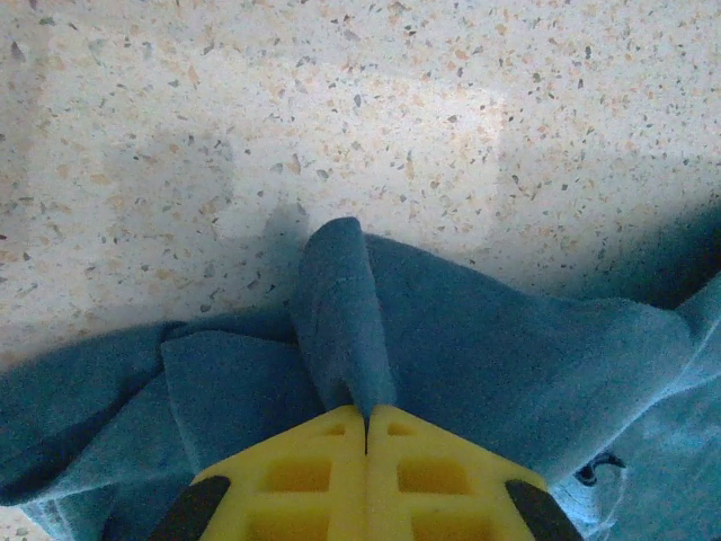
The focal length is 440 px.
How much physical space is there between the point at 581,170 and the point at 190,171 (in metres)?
0.15

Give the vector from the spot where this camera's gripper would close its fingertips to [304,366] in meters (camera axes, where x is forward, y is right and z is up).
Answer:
(0.041, -0.018, 0.005)

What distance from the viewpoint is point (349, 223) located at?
121mm

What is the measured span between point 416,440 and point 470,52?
0.436 feet

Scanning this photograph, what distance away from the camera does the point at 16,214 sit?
0.371ft

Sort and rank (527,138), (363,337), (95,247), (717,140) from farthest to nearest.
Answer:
(717,140), (527,138), (95,247), (363,337)

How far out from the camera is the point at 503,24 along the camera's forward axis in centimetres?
15.4

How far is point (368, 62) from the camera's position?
139mm

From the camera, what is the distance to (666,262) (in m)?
0.21

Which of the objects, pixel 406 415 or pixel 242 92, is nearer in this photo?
pixel 406 415

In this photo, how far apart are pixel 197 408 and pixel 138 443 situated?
0.02 meters

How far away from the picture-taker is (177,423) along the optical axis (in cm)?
12.6

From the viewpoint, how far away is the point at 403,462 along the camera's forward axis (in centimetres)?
6.9

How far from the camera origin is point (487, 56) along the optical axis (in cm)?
15.4

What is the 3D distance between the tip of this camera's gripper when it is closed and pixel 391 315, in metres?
0.06

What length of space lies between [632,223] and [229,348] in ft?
0.59

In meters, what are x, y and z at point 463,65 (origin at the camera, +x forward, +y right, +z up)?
(0.151, 0.036, 0.071)

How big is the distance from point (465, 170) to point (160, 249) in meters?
0.11

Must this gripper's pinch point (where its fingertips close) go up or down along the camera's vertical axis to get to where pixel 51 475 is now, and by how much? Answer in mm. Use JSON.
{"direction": "down", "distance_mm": 22}

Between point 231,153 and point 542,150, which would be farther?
point 542,150

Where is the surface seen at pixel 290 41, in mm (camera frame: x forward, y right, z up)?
(129, -21, 68)

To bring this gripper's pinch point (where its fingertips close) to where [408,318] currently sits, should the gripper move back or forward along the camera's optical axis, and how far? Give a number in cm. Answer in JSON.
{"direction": "forward", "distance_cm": 5.0}

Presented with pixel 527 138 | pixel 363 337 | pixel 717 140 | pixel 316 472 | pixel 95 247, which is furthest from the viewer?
pixel 717 140

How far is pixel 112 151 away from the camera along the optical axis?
0.12 metres

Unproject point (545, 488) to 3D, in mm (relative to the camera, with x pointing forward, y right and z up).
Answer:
(61, 26, -31)

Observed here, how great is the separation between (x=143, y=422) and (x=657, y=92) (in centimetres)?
23.4
